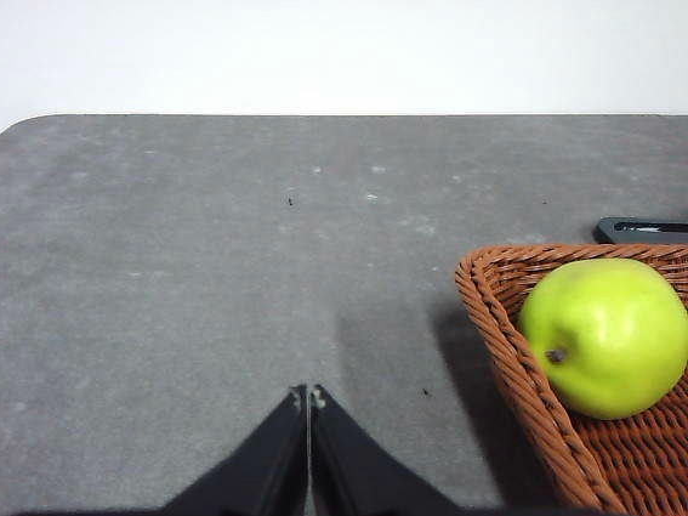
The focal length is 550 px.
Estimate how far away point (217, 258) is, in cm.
41.9
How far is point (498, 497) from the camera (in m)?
0.247
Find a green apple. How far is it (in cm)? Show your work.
Position in the image: (607, 336)
Edges: (564, 265), (656, 402)
Size in the image = √((656 − 564)² + (402 − 265)²) = 165 px
True size ≈ 7.1 cm
Depth = focal length × true size / size in the image = 550 × 7.1 / 165 = 23.7 cm
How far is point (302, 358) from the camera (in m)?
0.323
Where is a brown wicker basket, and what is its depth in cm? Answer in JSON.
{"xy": [517, 364], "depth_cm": 22.3}
